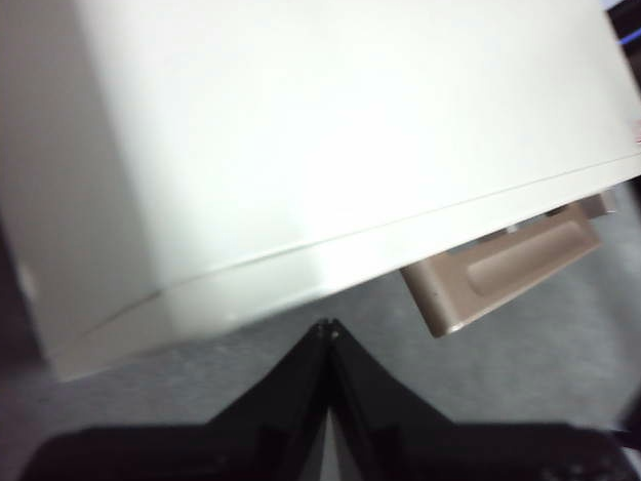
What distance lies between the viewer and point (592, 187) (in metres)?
0.217

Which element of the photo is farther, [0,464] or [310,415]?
[0,464]

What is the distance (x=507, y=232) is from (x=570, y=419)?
43.7 cm

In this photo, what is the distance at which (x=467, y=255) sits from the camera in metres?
0.164

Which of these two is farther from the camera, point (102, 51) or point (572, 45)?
point (572, 45)

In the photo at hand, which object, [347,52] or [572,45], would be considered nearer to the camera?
[347,52]

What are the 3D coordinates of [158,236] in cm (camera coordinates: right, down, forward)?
(-3.4, -0.1, 9.7)

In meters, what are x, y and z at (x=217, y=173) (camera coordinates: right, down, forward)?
(-0.023, -0.015, 0.106)

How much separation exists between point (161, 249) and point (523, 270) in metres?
0.138

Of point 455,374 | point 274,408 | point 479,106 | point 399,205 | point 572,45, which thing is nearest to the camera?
point 274,408

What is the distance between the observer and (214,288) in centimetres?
9.8

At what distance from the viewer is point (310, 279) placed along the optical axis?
4.43 inches

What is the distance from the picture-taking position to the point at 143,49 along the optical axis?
102mm

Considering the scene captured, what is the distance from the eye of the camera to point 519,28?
0.215 meters

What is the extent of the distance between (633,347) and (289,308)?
2.372 feet

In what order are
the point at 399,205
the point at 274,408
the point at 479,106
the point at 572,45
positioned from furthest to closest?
the point at 572,45 > the point at 479,106 > the point at 399,205 > the point at 274,408

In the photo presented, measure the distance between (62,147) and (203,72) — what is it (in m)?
0.046

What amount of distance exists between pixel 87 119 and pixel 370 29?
0.091 m

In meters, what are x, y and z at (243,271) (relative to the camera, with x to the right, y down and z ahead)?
(-0.017, 0.007, 0.103)

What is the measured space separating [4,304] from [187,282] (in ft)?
0.687

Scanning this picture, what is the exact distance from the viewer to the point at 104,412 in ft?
0.857

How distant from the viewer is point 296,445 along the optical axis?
80 millimetres

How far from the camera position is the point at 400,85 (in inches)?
6.02
